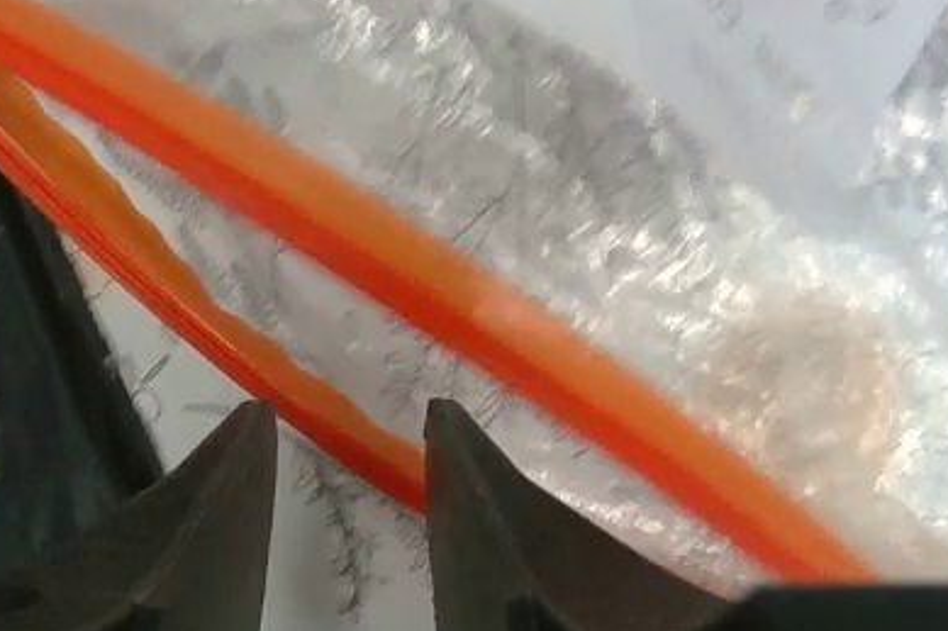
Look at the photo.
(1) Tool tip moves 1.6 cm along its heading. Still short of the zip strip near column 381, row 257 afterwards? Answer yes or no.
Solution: yes
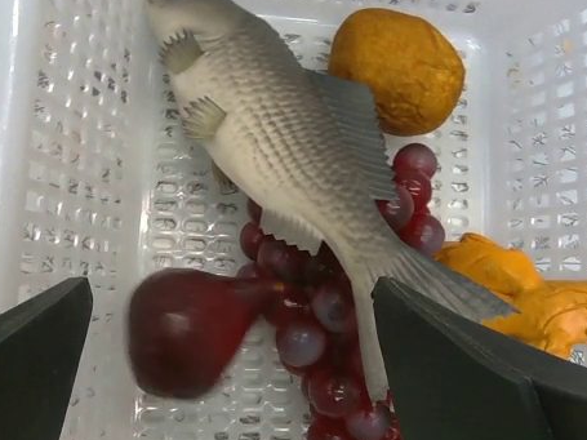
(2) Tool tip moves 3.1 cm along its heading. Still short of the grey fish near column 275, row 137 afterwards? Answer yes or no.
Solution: yes
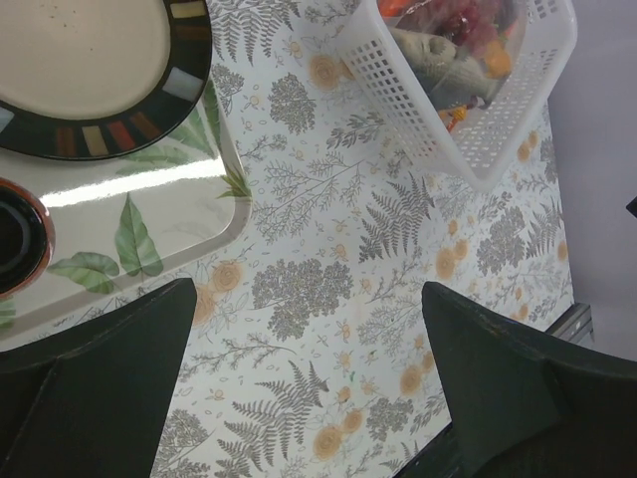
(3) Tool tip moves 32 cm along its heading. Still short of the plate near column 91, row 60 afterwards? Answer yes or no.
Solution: no
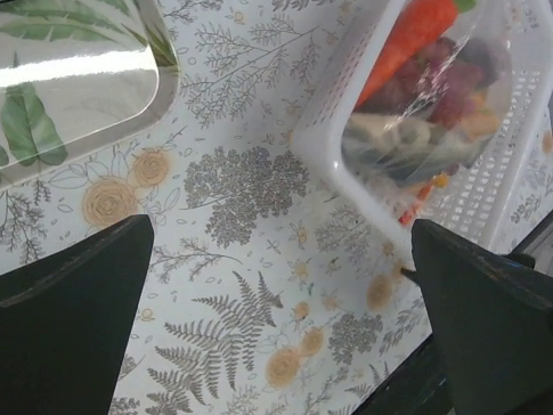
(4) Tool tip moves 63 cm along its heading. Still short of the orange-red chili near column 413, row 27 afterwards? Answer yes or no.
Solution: no
